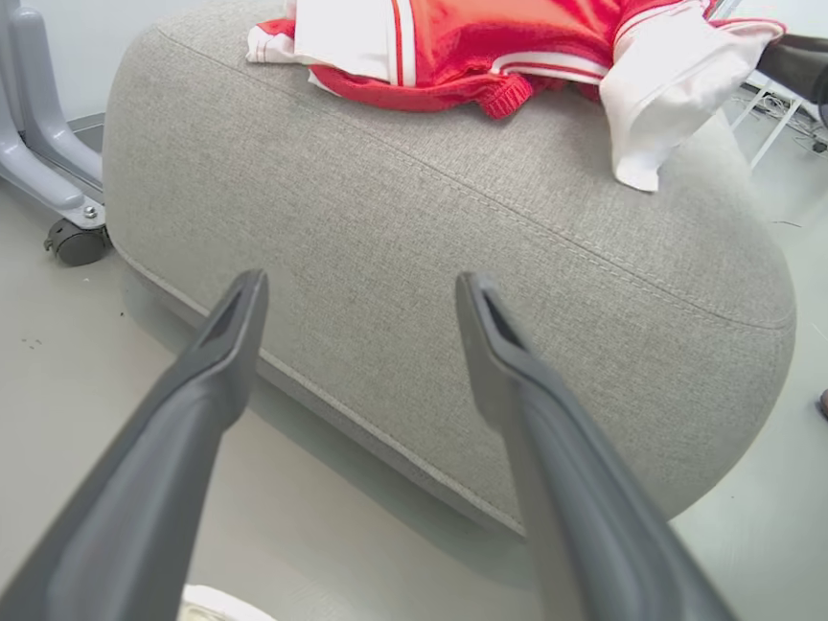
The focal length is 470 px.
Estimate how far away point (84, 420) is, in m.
0.44
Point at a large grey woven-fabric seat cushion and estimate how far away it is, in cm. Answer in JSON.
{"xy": [405, 219], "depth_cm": 29.3}
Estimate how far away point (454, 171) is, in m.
0.29
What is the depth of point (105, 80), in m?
0.70
